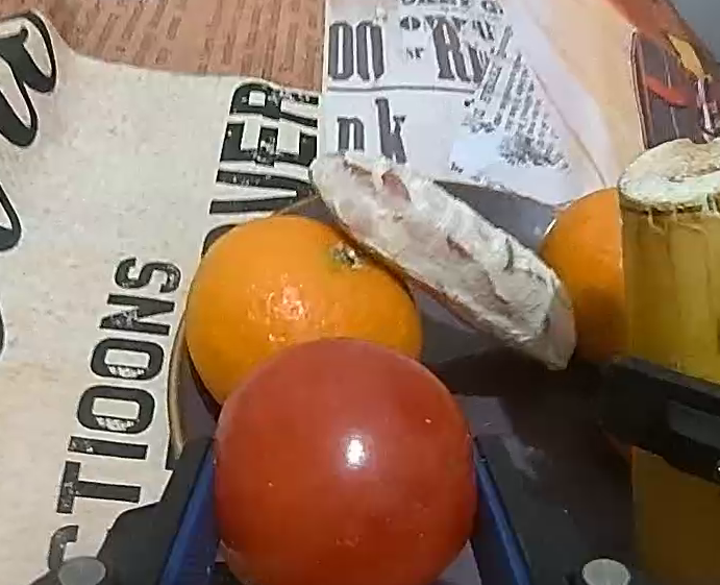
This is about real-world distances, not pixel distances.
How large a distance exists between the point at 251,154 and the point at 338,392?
184 mm

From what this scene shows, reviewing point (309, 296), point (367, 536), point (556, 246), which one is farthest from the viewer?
point (556, 246)

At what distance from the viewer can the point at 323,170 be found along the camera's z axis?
167mm

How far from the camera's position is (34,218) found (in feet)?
0.713

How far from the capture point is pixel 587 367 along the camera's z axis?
21.3 centimetres

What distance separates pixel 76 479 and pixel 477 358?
0.131m

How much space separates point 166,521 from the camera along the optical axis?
87 mm

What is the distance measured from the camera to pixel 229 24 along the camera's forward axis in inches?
12.63

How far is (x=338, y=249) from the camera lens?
16.0 cm

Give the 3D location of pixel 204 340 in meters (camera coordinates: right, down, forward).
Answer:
(-0.037, 0.011, 0.149)

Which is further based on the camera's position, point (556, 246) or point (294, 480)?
point (556, 246)

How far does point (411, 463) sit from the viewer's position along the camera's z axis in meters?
0.095

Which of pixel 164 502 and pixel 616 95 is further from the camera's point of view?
pixel 616 95

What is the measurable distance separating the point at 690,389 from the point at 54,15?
309mm

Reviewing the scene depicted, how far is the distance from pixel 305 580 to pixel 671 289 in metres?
0.089

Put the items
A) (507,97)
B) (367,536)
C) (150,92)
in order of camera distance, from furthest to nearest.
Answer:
1. (507,97)
2. (150,92)
3. (367,536)

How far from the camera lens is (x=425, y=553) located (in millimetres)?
93

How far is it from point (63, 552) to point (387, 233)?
0.118 m

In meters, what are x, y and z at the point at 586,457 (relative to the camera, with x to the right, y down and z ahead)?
(0.072, 0.052, 0.190)

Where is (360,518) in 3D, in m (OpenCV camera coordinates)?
(0.000, 0.033, 0.090)

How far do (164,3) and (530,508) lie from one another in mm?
330

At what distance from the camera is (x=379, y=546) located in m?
0.090
